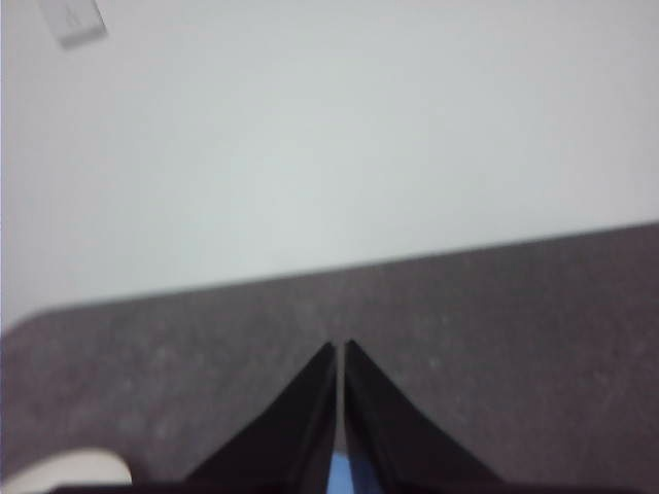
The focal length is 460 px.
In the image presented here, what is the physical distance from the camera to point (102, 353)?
0.751 m

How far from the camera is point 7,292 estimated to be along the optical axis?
3.134ft

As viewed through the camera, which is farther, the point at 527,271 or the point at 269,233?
the point at 269,233

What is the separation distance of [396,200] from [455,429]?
38.9cm

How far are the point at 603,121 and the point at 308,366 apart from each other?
0.694 m

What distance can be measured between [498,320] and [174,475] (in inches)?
16.20

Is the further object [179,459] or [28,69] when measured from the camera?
[28,69]

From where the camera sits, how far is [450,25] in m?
0.623

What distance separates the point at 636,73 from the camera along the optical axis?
0.619 m

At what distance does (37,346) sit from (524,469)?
2.684 feet

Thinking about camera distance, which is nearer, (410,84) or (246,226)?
(410,84)

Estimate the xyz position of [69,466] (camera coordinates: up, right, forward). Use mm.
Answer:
(-236, -286, 495)

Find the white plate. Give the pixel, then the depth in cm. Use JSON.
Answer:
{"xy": [67, 468], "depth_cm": 49.4}

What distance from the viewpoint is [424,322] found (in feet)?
2.027

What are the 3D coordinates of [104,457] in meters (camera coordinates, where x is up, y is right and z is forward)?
(-0.221, -0.243, 0.485)

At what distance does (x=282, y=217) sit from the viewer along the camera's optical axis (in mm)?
790

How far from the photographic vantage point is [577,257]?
0.670 metres

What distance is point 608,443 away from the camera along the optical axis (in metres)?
0.399
